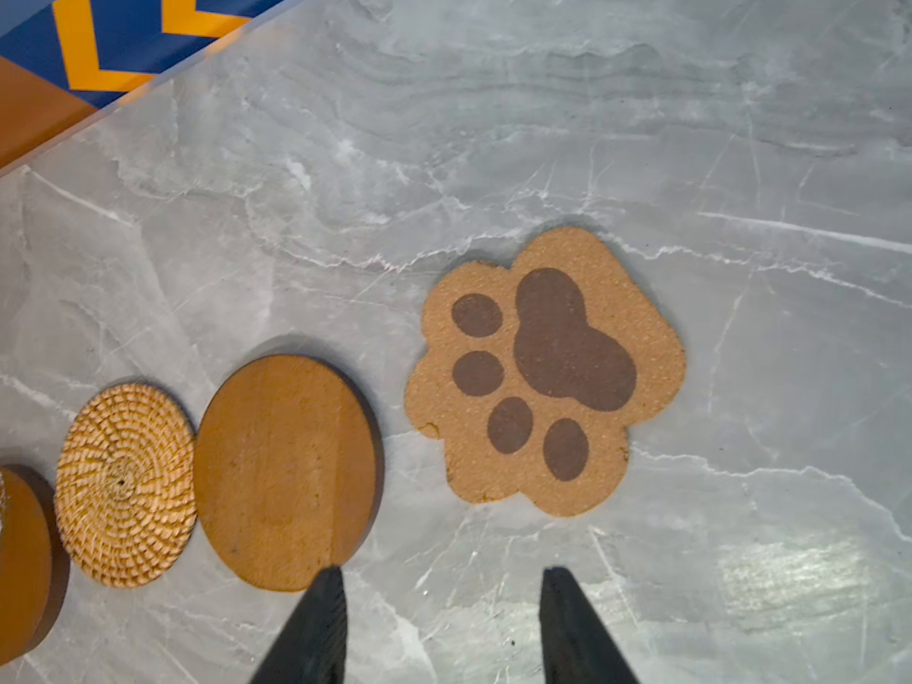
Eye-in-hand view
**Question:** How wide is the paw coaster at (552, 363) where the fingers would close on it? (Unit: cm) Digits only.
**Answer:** 11.3

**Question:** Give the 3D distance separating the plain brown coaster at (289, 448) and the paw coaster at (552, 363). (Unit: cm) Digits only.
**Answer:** 13.9

